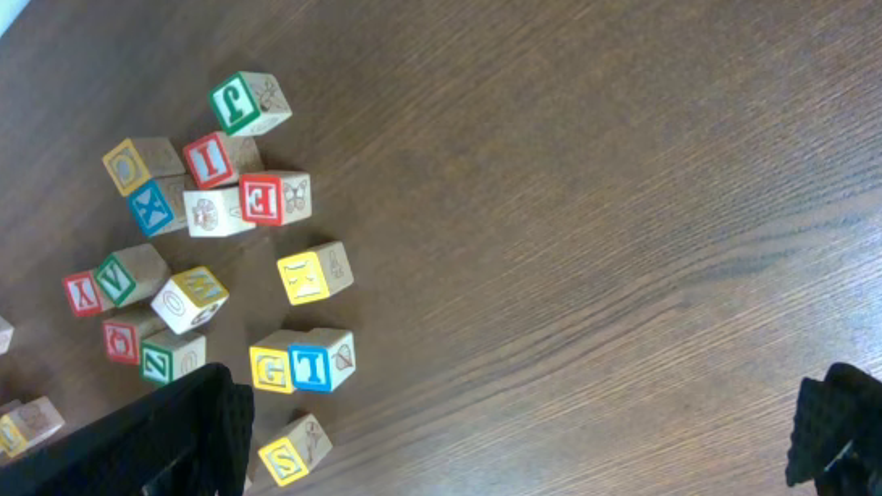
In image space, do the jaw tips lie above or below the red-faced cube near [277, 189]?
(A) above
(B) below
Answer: B
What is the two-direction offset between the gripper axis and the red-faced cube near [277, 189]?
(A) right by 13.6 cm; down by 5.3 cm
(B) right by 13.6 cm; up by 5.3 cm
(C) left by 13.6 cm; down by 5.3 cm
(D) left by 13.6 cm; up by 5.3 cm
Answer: C
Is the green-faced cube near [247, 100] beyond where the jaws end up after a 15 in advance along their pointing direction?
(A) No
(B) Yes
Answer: A
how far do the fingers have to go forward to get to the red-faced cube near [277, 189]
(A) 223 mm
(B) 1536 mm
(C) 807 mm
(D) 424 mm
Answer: A
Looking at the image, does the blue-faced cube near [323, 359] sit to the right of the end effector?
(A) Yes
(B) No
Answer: B
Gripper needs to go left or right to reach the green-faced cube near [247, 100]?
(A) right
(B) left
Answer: B
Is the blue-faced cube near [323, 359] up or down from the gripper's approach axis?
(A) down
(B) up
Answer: A
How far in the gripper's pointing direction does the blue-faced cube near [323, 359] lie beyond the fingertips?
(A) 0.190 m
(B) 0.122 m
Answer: A
